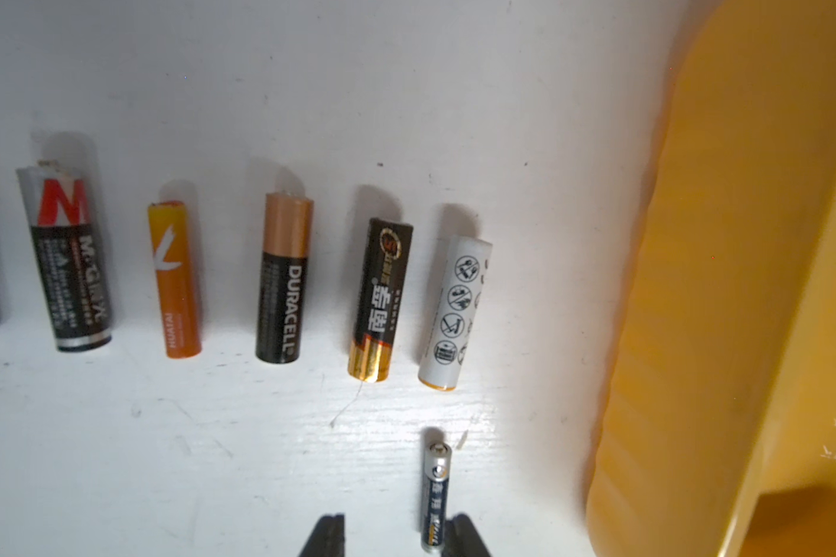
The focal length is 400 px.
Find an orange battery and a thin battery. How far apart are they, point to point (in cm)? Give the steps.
Orange battery: at (168, 213), depth ≈ 11.0 cm
Thin battery: at (388, 235), depth ≈ 11.7 cm
Offset across the image ≈ 6.1 cm
Depth offset = 11.7 - 11.0 = 0.7 cm
Total distance = sqrt(offset across the image^2 + depth offset^2) = sqrt(6.1^2 + 0.7^2) = 6.1 cm
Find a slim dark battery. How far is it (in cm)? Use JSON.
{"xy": [65, 237], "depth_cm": 10.6}
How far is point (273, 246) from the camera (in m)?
0.114
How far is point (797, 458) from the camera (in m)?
0.184
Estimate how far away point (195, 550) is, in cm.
14.9
